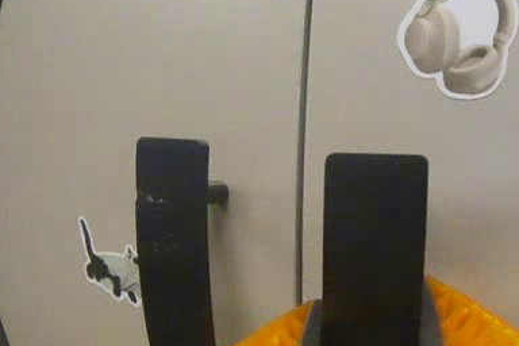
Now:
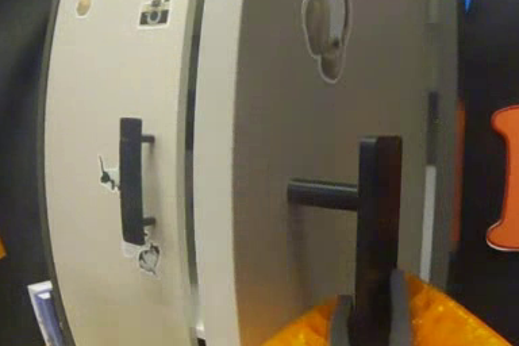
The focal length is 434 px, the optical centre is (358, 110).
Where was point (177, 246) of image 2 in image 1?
out of view
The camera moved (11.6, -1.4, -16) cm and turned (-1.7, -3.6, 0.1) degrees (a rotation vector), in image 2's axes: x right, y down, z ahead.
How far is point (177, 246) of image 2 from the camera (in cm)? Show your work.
Match in image 1: out of view, so can't triangulate
Depth by eye ≈ 31.7 cm
